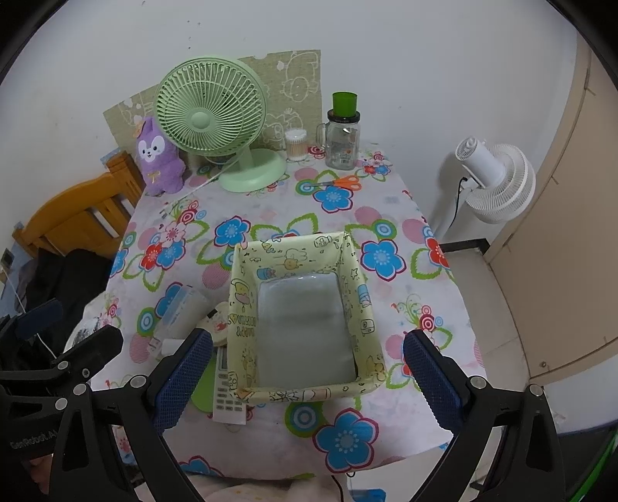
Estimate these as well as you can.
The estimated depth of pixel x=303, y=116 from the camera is 541 millimetres.
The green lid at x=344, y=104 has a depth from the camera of 406 millimetres.
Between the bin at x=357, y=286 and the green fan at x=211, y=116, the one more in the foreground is the bin.
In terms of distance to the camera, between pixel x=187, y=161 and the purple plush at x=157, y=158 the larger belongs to pixel x=187, y=161.
